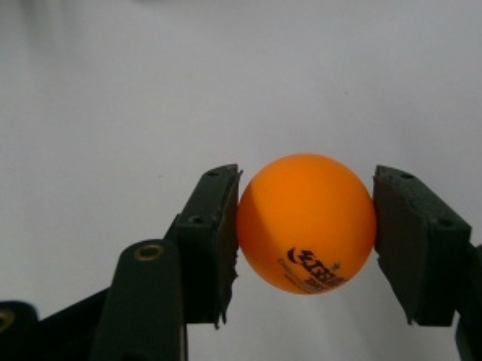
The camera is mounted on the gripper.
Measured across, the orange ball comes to 1.4 in.
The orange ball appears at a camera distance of 3.2 in.
